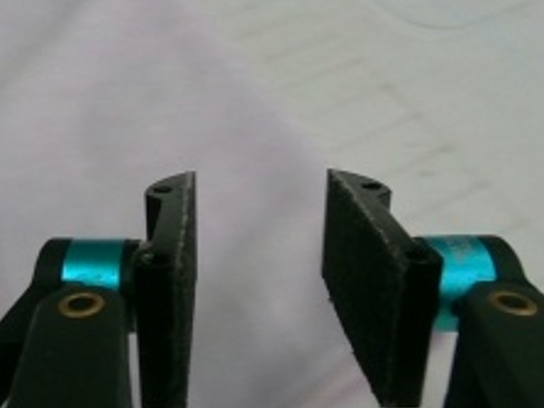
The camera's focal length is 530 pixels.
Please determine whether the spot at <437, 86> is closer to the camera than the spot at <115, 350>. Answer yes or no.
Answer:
no
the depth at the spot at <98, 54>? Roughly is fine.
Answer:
Around 0.24 m.
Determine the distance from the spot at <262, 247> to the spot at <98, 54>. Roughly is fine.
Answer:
Estimated: 0.12 m.
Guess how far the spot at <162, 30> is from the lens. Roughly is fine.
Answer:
Around 0.25 m.
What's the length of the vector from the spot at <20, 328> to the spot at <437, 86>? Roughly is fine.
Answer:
Roughly 0.20 m.
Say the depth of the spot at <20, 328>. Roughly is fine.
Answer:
Approximately 0.07 m.
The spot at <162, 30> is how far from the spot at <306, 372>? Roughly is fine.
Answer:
0.17 m or so.
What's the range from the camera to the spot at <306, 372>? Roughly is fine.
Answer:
Its depth is about 0.16 m.
